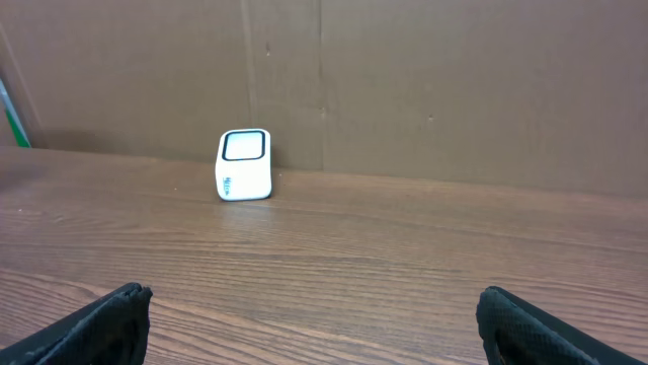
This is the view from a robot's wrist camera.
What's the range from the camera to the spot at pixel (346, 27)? About 54.4 cm.
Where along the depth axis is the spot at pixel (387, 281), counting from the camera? It's 37.0 cm away.
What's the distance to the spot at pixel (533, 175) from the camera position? Roughly 56.3 cm.
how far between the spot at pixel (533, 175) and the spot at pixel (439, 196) 16.9 cm or so.
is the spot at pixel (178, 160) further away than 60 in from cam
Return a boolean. false
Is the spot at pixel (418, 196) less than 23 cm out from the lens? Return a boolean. false
